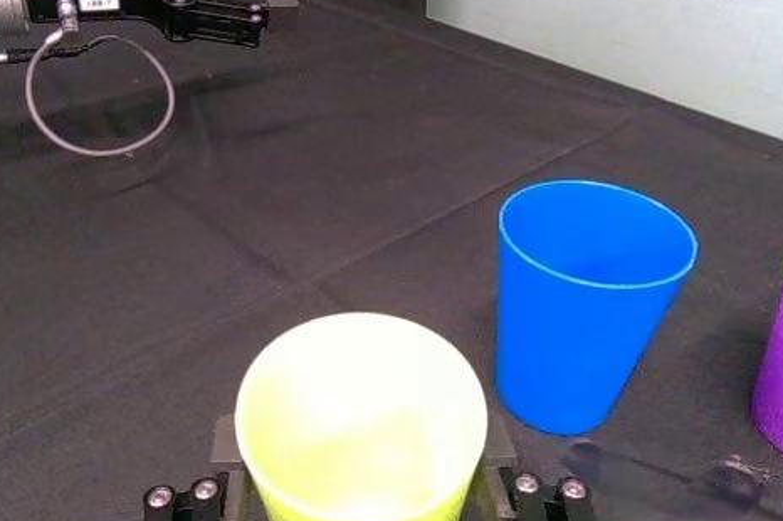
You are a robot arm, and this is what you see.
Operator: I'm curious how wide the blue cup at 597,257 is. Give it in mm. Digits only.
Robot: 55
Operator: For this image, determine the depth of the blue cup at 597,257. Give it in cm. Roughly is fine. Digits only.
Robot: 26
